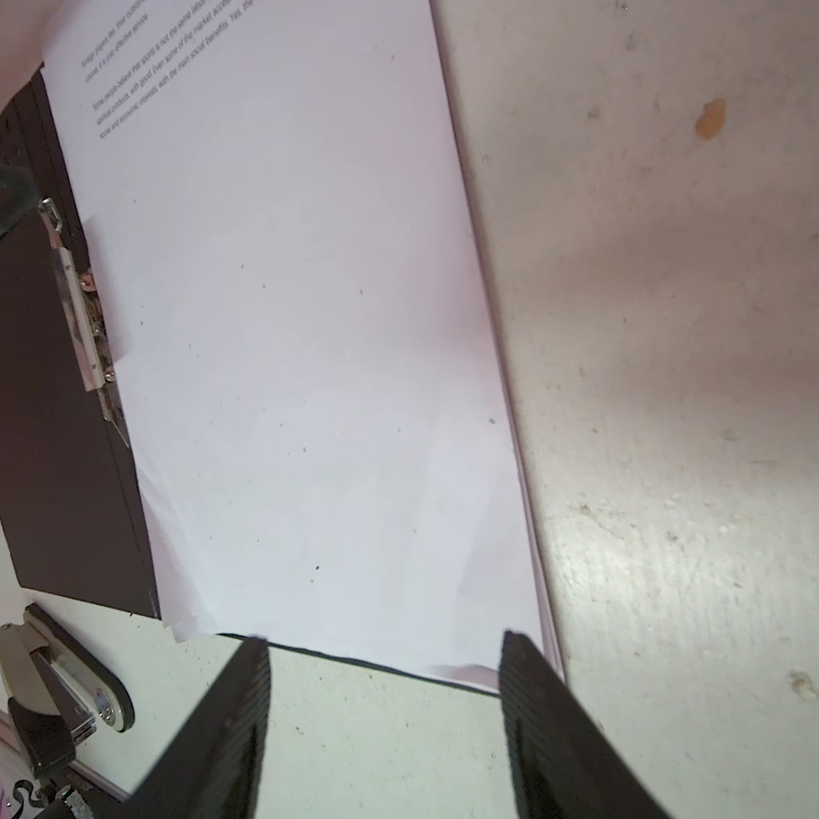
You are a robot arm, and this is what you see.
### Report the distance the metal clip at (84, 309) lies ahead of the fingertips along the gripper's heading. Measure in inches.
7.9 inches

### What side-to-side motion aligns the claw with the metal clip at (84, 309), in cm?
Left by 16.3 centimetres

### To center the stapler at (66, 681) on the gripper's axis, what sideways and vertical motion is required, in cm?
Left by 24.4 centimetres and down by 27.8 centimetres

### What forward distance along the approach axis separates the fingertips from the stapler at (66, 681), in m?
0.182 metres

